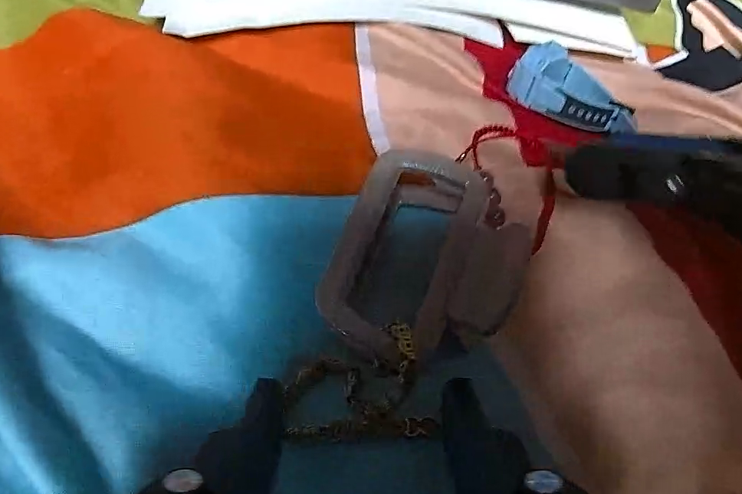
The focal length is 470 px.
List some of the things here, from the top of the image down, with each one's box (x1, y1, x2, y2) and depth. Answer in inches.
blue crumpled object: [507, 42, 637, 133], 9.7 in
red string: [457, 125, 558, 255], 9.3 in
metal chain: [284, 322, 440, 443], 5.0 in

